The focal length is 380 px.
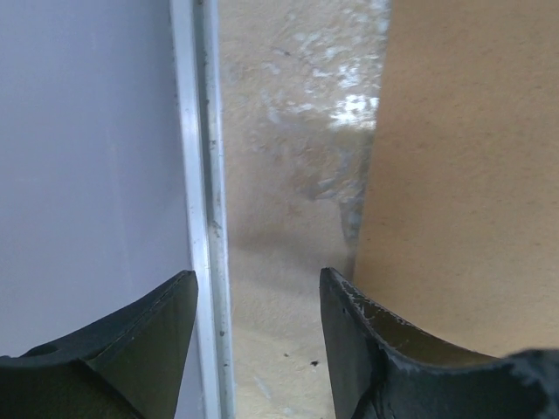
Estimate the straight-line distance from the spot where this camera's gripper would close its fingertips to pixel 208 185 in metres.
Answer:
0.045

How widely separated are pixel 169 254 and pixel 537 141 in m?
0.161

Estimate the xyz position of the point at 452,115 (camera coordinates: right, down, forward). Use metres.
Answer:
(0.056, -0.030, 0.120)

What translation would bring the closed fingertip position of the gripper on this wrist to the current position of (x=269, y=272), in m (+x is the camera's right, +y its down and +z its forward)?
(0.004, 0.001, 0.013)

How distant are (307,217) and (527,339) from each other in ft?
0.297

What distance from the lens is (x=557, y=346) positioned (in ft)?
0.428

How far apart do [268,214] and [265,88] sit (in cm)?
4.9

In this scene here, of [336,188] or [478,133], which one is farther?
[336,188]

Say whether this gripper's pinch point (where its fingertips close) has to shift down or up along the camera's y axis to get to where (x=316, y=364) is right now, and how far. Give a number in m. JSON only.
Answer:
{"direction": "down", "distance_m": 0.043}

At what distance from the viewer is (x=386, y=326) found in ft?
0.285

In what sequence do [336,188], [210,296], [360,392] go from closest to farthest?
1. [360,392]
2. [336,188]
3. [210,296]

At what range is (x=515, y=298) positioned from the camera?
130 mm

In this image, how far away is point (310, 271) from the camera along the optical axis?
6.06 inches

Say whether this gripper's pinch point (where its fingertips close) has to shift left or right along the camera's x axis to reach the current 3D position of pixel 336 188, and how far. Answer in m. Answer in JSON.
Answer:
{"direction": "right", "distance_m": 0.030}

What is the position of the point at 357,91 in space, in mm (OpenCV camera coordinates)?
(27, -40, 128)

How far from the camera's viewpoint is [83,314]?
0.545 feet

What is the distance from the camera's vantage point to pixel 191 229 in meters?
0.180

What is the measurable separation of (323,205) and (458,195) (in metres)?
0.047

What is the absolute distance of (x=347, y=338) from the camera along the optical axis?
92 mm

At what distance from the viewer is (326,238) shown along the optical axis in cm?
14.7

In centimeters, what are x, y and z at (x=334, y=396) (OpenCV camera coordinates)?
(1.7, 5.6, 11.1)

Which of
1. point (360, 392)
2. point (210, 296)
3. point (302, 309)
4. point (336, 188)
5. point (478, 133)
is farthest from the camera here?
point (210, 296)

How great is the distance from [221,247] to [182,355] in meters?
0.058

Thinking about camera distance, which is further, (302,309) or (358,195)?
(302,309)

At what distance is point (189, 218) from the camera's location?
7.11 inches

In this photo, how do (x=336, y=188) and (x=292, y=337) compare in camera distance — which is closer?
(x=336, y=188)

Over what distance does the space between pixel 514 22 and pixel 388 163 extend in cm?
5.4
